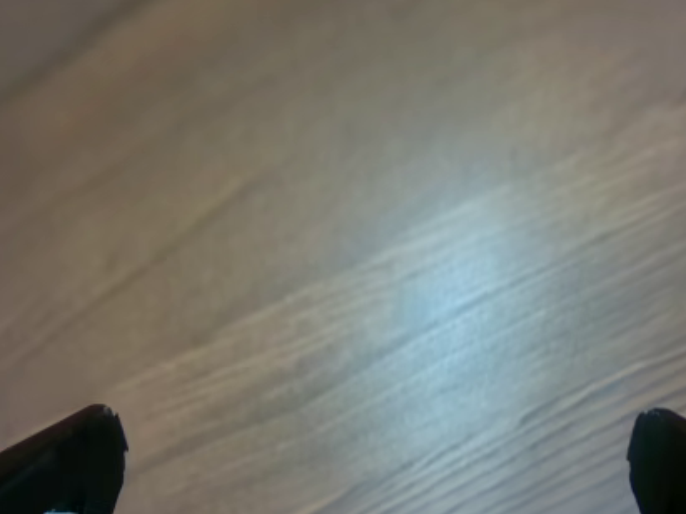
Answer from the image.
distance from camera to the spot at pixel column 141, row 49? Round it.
approx. 0.59 m

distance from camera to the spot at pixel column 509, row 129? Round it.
approx. 0.44 m

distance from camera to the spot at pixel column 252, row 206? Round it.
approx. 0.51 m

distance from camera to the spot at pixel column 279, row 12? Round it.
approx. 0.54 m

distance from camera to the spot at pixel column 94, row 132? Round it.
approx. 0.59 m

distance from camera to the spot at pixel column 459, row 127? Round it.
approx. 0.46 m

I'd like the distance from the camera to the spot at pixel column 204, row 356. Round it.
approx. 0.50 m

